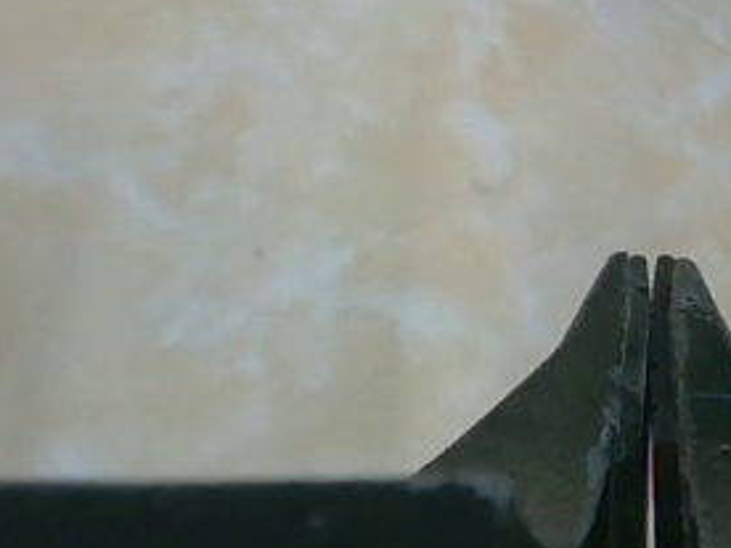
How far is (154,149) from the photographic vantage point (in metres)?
0.306

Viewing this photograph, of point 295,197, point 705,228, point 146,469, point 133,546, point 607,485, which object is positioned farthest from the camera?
point 705,228

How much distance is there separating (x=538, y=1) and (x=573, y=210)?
6.8 cm

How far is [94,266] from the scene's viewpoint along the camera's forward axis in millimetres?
295

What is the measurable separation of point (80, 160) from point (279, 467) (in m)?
0.089

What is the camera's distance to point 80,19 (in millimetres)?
311

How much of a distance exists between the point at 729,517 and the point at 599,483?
0.012 metres

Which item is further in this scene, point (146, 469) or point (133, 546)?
point (146, 469)

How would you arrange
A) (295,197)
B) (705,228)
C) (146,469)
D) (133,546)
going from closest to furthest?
(133,546)
(146,469)
(295,197)
(705,228)

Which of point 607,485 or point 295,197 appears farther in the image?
point 295,197

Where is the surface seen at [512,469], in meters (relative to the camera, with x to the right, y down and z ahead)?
(0.010, 0.014, 0.082)

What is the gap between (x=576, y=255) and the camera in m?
0.328

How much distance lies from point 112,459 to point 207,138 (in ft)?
0.267

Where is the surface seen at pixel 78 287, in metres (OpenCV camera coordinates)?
(-0.064, 0.002, 0.293)

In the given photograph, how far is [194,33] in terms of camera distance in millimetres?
317

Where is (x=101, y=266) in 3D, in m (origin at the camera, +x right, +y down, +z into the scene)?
(-0.060, -0.003, 0.296)

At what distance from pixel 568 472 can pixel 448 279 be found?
23.5 cm

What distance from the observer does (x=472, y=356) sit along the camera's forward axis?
31.2cm

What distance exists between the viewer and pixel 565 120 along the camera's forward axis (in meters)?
0.339

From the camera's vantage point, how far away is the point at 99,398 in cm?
28.8

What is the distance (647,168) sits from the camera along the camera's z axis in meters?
0.341
